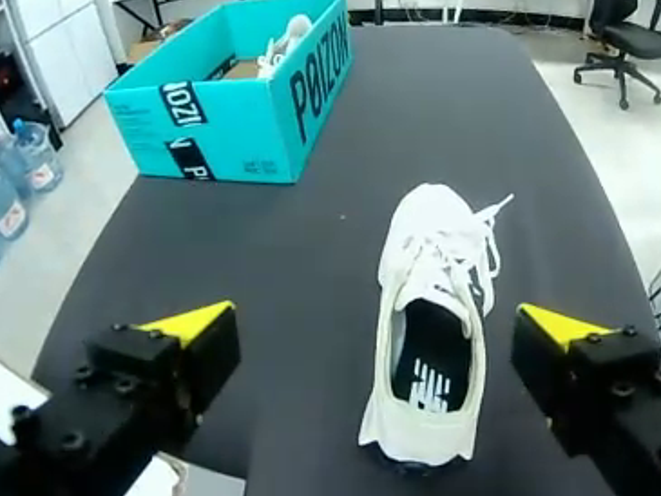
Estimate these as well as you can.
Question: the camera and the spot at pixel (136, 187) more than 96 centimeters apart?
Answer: Nope

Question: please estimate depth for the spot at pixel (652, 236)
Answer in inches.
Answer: 45.8 inches

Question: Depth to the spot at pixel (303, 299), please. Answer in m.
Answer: 0.394 meters

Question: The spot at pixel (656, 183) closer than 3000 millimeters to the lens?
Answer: Yep

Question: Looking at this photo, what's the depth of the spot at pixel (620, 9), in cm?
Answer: 145.0 centimeters

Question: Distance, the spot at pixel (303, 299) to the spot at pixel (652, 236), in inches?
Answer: 61.0 inches

